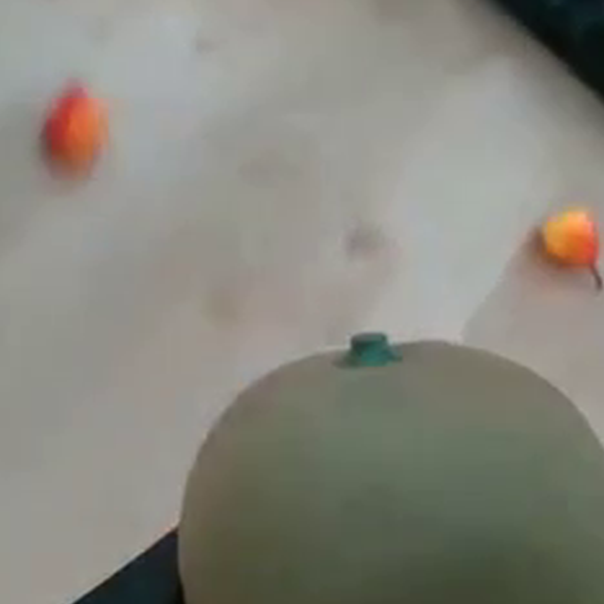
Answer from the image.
[INFO] distance camera to the brown-green oval fruit (meters): 0.07
[INFO] the small orange ball located at (76, 122) grasp width (meters): 0.03
[INFO] camera depth of the small orange ball located at (76, 122) (meters): 0.37
